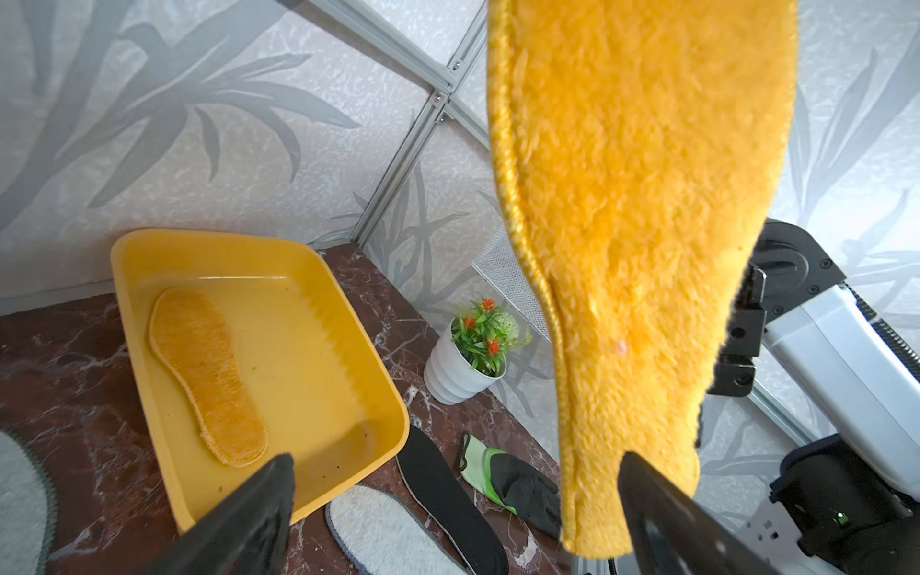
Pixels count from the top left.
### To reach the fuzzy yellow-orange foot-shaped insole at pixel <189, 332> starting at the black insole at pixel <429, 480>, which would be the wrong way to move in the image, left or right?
right

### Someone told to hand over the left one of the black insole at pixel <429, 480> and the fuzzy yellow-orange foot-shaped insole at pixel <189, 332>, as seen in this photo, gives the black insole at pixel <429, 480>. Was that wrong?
yes

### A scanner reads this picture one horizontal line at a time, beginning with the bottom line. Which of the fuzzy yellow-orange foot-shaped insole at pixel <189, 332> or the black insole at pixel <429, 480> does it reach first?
the black insole

